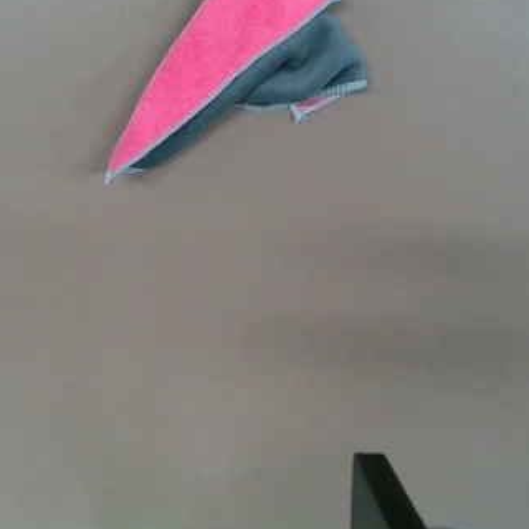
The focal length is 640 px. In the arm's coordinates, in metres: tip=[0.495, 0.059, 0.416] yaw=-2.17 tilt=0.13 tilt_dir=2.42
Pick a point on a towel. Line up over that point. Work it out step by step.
Towel: pixel (233, 65)
Going straight down, the gripper lands at: (202, 184)
Error right in the picture ≈ 0.027 m
Error up in the picture ≈ 0.103 m
Picture right, in the arm's axes = (cos(yaw), sin(yaw)) = (cos(-2.17), sin(-2.17)) = (-0.564, -0.826)
Picture up, in the arm's axes = (-sin(yaw), cos(yaw)) = (0.826, -0.564)
Move = error right × picture right + error up × picture up = 0.027 × (-0.564, -0.826) + 0.103 × (0.826, -0.564) = (0.070, -0.080) m
New position = tip + move = (0.495, 0.059) + (0.070, -0.080) = (0.565, -0.021) m
Length of the move = √(0.070² + (-0.080)²) = 0.106 m
Lined up before moving (within 0.02 m)? 0.106 ≥ 0.02, so no
